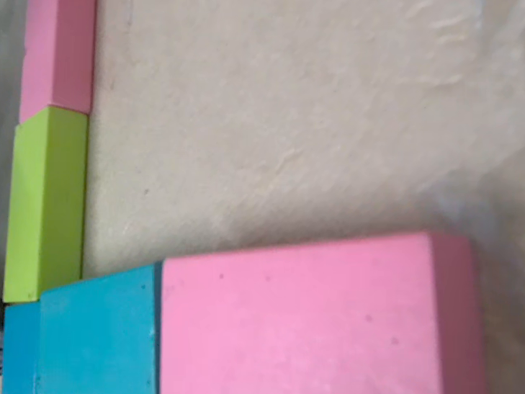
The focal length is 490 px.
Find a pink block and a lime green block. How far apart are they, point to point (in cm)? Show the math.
Pink block: at (323, 346), depth ~ 7.4 cm
Lime green block: at (50, 139), depth ~ 16.2 cm
Difference across the image ~ 8.6 cm
Depth difference = 16.2 - 7.4 = 8.8 cm
Straight-line distance = sqrt(difference across the image**2 + depth difference**2) = sqrt(8.6**2 + 8.8**2) = 12.3 cm
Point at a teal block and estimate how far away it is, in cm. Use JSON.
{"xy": [98, 358], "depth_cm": 12.0}
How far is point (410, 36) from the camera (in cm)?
8.7
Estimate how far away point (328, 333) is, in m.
0.074
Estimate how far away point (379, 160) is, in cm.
8.9
